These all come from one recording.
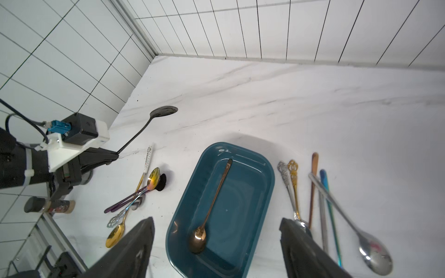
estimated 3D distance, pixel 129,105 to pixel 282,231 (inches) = 28
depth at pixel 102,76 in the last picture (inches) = 24
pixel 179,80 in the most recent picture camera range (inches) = 24
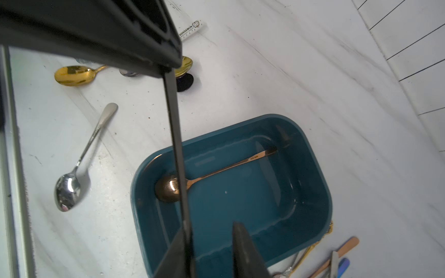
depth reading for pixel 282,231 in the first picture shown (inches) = 4
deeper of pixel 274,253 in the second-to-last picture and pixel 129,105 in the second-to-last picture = pixel 129,105 in the second-to-last picture
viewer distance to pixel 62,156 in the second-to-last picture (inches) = 9
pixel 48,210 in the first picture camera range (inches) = 18
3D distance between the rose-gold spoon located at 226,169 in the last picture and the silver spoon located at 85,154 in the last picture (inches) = 9
